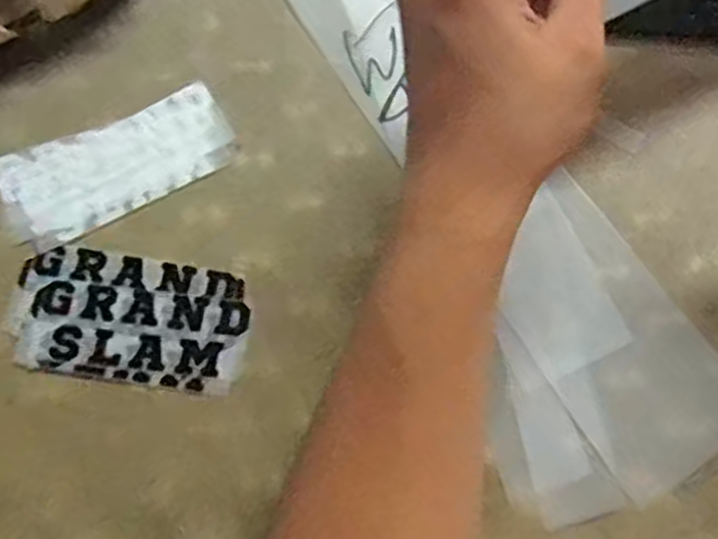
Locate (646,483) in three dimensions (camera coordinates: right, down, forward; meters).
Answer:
(0.120, 0.089, 0.306)

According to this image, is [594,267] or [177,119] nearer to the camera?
[594,267]

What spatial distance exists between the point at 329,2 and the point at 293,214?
0.346ft

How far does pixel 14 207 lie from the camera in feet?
1.202

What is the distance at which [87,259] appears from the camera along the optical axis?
14.14 inches

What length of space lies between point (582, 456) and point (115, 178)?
0.239 meters

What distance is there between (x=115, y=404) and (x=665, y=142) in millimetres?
266

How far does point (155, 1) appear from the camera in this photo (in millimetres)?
373

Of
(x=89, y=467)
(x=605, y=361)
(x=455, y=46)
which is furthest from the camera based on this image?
(x=89, y=467)

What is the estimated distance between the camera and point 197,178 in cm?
35.7

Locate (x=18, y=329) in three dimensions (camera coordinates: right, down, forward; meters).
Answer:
(-0.140, 0.022, 0.360)

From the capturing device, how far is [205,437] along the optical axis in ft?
1.129

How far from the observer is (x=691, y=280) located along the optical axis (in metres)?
0.314

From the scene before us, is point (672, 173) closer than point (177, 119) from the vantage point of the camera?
Yes

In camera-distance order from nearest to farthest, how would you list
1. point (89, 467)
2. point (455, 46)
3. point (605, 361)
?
point (455, 46) → point (605, 361) → point (89, 467)

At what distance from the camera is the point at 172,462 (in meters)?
0.345

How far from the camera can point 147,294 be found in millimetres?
354

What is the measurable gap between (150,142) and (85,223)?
4.4 centimetres

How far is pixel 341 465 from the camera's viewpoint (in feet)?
0.873

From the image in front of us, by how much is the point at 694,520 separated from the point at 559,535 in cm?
5.6

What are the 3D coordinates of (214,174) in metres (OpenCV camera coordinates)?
(-0.063, -0.045, 0.357)

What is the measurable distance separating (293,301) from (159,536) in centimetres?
10.4

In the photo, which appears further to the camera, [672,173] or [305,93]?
[305,93]
